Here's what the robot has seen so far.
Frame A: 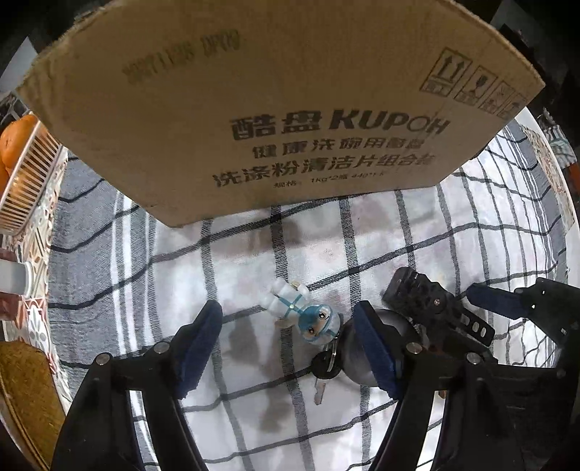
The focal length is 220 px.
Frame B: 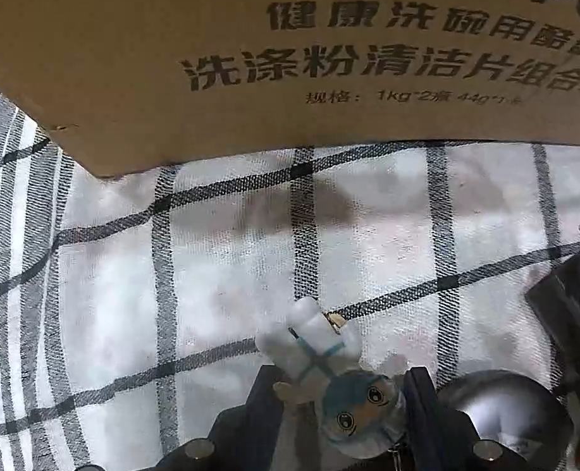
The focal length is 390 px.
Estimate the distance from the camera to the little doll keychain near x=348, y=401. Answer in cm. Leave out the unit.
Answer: 9.7
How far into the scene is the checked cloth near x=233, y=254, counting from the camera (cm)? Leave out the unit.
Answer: 13.6
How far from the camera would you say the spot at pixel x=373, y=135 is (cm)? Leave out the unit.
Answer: 13.6
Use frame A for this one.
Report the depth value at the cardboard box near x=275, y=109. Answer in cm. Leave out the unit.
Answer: 6.6
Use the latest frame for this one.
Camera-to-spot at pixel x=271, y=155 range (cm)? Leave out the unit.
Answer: 14.4
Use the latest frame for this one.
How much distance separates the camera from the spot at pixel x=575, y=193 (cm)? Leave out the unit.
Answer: 13.9
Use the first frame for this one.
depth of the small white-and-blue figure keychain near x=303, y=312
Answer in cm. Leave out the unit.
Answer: 12.6
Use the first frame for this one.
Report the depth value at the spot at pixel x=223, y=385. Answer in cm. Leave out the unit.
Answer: 13.3
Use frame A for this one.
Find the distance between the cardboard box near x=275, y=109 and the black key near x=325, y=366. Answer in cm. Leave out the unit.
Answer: 14.9
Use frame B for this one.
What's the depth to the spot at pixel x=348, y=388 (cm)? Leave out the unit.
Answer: 9.9
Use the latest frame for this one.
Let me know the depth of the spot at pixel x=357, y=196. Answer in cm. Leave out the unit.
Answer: 14.1
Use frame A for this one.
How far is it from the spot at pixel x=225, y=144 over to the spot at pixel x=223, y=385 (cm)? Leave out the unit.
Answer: 15.2
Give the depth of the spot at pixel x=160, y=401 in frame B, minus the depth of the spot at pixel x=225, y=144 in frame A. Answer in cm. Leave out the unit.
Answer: 4.5
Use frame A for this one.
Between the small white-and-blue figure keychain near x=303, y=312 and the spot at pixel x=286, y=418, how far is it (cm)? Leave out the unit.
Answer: 8.9
